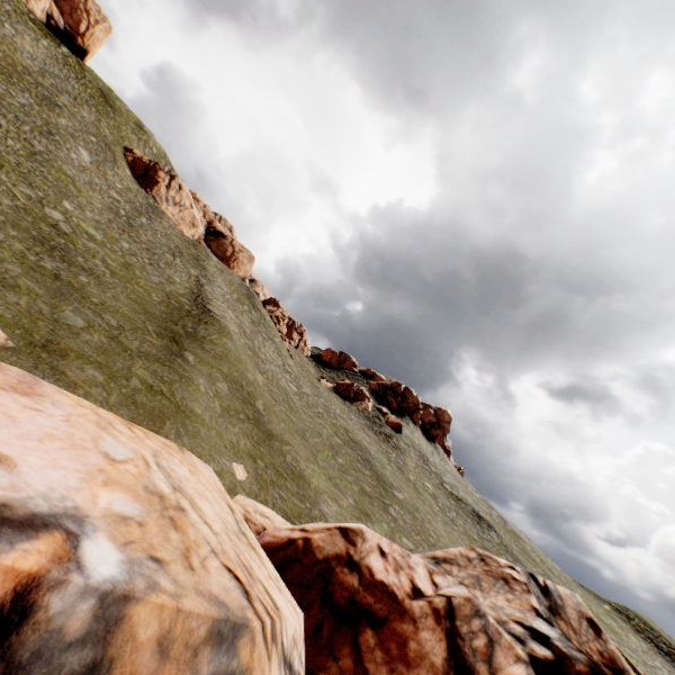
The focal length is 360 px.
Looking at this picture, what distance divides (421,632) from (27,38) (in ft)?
235

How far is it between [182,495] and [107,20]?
90.5 meters

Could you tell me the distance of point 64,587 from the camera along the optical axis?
214cm

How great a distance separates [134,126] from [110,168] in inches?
1162

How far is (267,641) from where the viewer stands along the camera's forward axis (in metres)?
3.28

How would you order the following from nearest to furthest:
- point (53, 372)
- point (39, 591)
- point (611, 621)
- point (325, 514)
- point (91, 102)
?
point (39, 591), point (53, 372), point (325, 514), point (611, 621), point (91, 102)

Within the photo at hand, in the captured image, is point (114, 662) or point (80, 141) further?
point (80, 141)

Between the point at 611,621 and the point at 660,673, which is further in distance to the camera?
the point at 611,621

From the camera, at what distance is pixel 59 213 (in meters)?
25.2

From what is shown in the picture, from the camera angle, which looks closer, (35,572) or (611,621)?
(35,572)

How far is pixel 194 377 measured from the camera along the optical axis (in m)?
20.6

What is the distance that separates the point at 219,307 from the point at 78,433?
32321 millimetres

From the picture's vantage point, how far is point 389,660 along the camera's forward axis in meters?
8.11

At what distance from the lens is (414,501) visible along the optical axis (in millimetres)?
32321

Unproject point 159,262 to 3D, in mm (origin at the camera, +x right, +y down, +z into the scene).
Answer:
(-16851, -7086, 33606)

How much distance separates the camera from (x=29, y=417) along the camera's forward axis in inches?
137

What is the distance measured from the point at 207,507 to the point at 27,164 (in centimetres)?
3404

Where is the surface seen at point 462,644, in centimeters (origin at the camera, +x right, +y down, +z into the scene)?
(304, 744, 896)

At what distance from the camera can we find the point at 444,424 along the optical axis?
70.0 meters

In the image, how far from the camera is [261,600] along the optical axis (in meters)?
3.75

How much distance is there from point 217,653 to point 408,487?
37.8 meters

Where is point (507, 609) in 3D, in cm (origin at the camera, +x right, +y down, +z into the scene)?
(502, 800, 1087)

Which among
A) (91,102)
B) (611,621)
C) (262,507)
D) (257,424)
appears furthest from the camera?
(91,102)
